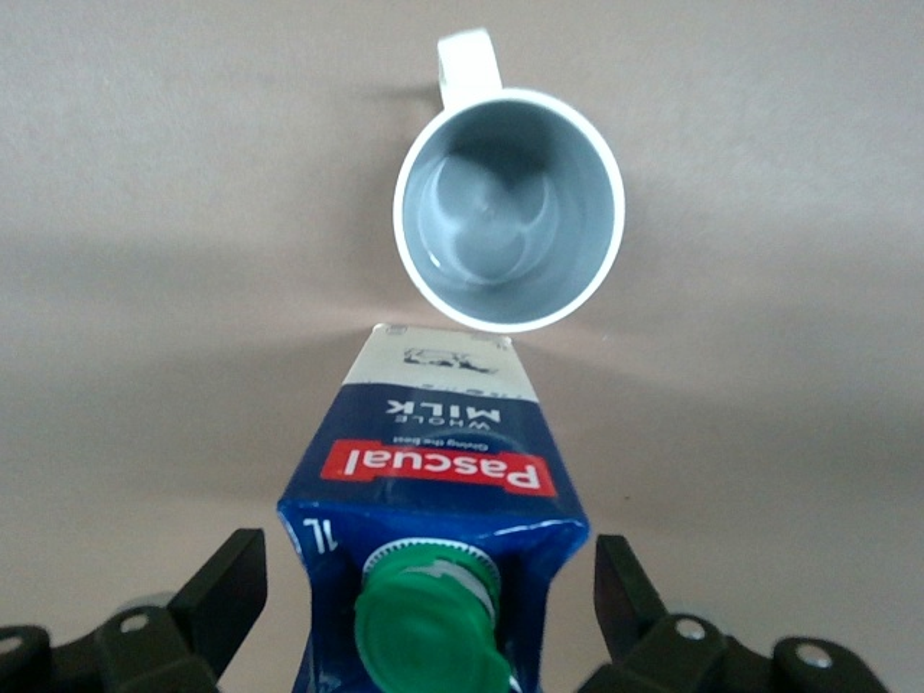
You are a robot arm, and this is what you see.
claw alignment to the cup located at (511, 198): 3 cm to the right and 13 cm up
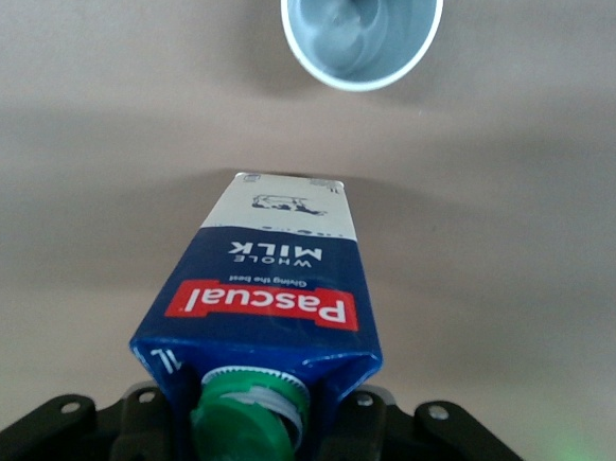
claw alignment to the cup located at (359, 22): 6 cm to the right and 19 cm up
